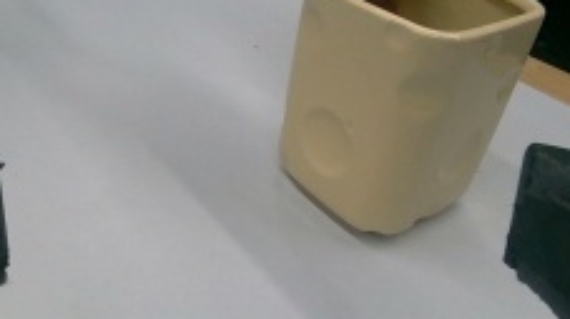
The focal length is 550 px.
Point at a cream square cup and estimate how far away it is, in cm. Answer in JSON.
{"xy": [405, 76], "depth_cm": 21.0}
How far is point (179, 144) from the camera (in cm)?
31.6
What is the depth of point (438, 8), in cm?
27.2
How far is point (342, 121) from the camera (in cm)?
24.1
